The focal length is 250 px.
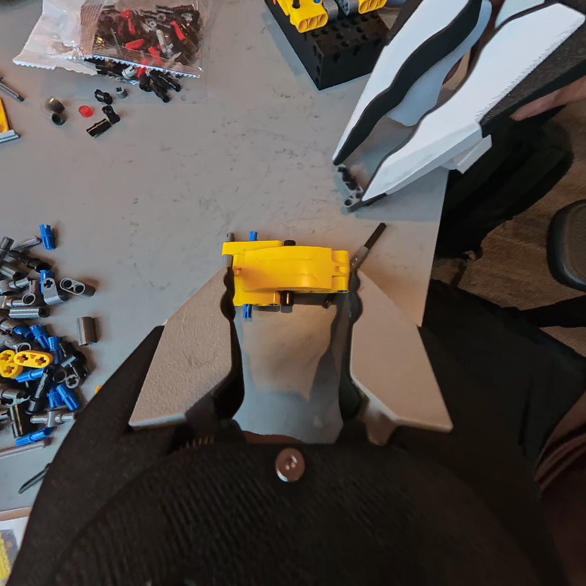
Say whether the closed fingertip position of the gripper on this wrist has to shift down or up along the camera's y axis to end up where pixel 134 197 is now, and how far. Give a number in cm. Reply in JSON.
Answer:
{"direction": "up", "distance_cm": 5.0}

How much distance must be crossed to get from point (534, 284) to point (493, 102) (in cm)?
111.4

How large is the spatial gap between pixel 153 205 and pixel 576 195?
1.504 m

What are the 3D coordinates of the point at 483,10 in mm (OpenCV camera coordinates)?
(99, -146, 127)

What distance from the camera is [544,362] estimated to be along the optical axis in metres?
0.240

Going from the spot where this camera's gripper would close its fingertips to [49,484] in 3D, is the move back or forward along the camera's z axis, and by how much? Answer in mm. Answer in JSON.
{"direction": "back", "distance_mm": 102}

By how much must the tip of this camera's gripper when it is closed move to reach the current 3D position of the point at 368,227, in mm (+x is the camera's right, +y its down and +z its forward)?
(52, -31, 18)

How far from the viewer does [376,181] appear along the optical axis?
0.147 metres

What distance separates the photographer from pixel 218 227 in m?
0.167

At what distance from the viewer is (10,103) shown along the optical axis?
0.181 m

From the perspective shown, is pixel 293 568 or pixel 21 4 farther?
pixel 21 4

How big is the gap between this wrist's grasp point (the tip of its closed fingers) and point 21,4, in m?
0.320

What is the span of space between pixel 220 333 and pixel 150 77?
0.219 meters

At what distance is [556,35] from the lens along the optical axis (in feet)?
0.313

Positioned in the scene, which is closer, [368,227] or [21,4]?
[368,227]

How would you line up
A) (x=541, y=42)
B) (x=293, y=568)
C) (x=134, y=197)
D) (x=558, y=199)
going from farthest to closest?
1. (x=558, y=199)
2. (x=134, y=197)
3. (x=541, y=42)
4. (x=293, y=568)

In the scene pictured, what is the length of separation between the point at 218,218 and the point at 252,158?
0.053 metres

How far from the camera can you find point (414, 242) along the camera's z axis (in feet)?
0.555

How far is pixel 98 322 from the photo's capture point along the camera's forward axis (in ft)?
0.490

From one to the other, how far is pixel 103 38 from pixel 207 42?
75mm

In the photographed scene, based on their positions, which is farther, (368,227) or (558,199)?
(558,199)

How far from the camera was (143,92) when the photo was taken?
0.189 meters

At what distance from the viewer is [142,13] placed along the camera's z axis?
19.1 cm

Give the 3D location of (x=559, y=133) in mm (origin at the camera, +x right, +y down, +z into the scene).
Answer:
(535, -321, 493)

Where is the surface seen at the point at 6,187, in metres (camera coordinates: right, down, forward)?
(-0.194, -0.072, 0.167)

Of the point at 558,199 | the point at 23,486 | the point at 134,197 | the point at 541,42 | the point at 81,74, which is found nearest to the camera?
the point at 541,42

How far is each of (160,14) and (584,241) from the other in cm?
35.8
